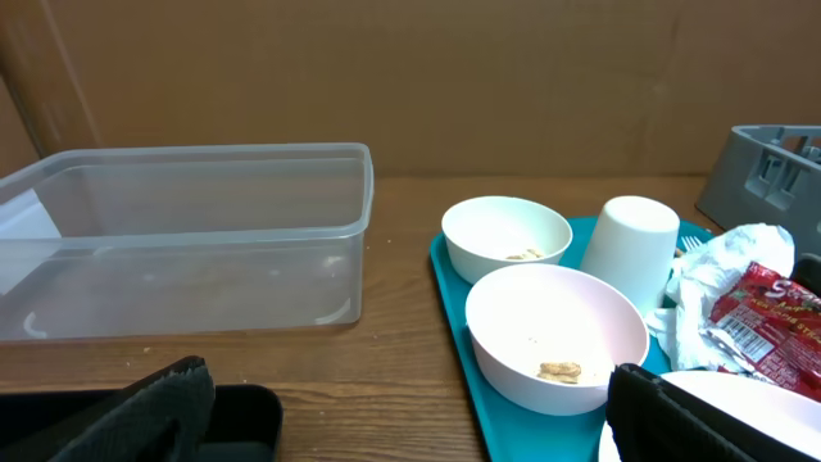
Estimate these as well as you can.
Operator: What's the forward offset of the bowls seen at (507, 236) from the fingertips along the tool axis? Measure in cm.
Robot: 33.0 cm from the fingertips.
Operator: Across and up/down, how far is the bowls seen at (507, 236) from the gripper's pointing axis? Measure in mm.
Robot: Move the gripper 101 mm right and 130 mm down.
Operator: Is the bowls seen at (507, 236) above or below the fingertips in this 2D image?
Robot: The bowls seen at (507, 236) appears above the fingertips in the 2D image.
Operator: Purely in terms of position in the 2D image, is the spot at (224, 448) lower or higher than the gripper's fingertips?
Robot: In the 2D image, the spot at (224, 448) appears lower than the gripper's fingertips.
